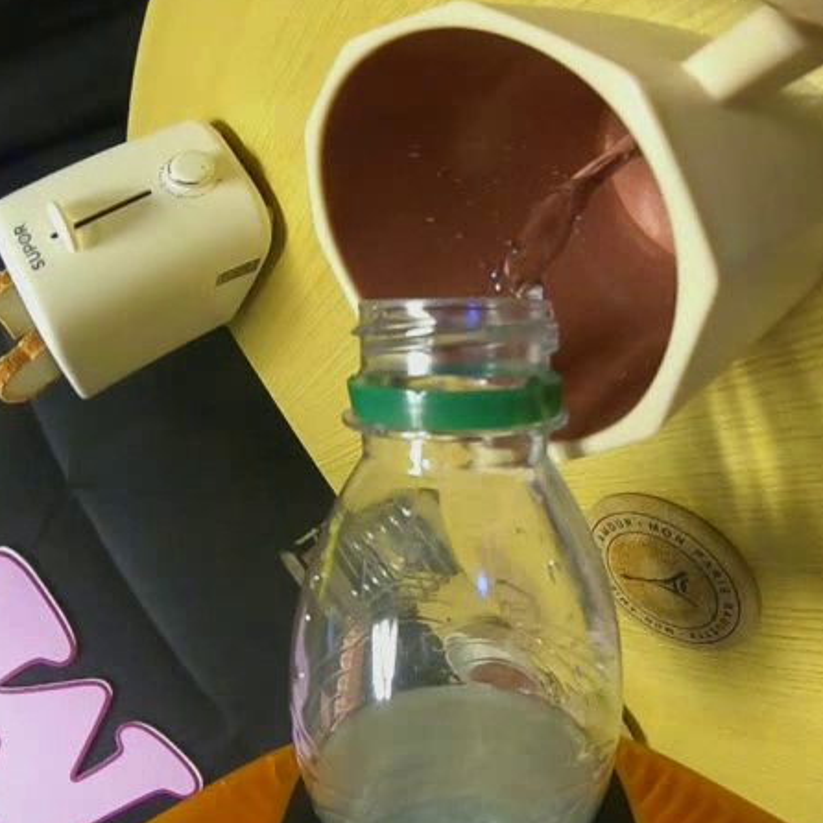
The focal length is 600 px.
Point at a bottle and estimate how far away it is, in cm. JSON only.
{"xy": [456, 674], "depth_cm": 8.7}
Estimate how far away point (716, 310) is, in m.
0.07
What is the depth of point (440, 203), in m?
0.12
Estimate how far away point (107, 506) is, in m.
0.56
